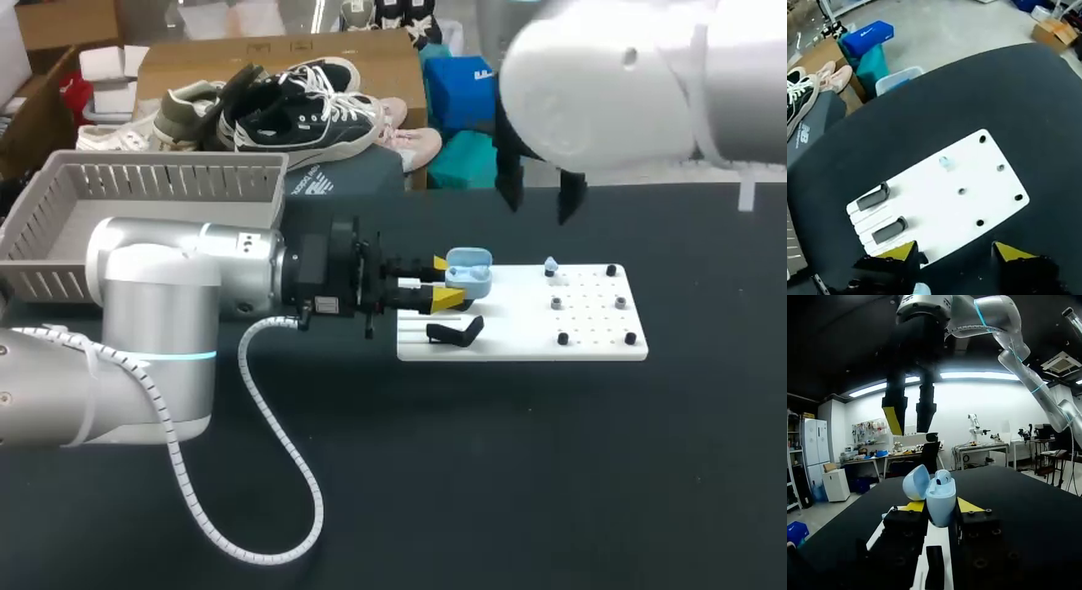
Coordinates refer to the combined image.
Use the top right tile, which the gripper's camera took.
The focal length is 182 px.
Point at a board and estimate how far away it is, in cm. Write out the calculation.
Position in the image: (952, 197)
Endpoints: (913, 165), (960, 247)
Size in the image = √((960 − 913)² + (247 − 165)²) = 95 px
True size ≈ 16.0 cm
Distance = focal length × true size ÷ size in the image = 182 × 16.0 ÷ 95 = 30.7 cm
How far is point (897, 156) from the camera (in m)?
0.32
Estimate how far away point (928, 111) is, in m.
0.34
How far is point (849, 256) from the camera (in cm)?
27.8
